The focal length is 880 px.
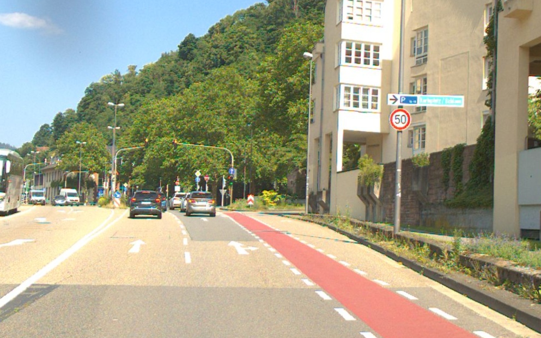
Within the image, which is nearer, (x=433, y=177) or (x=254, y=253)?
(x=254, y=253)

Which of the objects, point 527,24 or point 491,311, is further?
point 527,24

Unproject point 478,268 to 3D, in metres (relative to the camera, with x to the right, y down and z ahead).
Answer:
(3.47, 1.60, 14.94)

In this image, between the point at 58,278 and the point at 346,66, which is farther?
the point at 346,66

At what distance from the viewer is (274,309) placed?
11.5 m

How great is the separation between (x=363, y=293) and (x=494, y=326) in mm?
3490

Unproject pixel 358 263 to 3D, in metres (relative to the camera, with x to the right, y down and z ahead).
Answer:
(1.86, 1.91, 18.67)

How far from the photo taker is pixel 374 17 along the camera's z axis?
57.3 m

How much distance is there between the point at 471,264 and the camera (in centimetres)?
1560

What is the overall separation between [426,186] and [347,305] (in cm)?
2756

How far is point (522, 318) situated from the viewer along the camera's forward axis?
426 inches

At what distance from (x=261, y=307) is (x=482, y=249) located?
588cm

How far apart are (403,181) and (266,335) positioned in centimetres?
3376

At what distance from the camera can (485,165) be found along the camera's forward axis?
108 ft

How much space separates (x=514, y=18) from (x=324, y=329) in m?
20.7

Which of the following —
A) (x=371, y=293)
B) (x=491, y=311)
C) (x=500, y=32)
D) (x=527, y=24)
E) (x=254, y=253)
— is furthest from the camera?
(x=500, y=32)

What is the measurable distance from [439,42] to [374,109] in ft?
25.5

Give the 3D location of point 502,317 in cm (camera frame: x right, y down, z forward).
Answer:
(284, 173, 1093)

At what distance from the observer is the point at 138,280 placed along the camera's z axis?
14.7 m

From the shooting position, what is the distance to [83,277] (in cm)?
1499

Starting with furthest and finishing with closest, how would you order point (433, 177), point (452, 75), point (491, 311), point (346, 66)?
point (346, 66)
point (452, 75)
point (433, 177)
point (491, 311)

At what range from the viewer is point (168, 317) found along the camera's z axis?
10686mm

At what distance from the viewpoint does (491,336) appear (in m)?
9.44
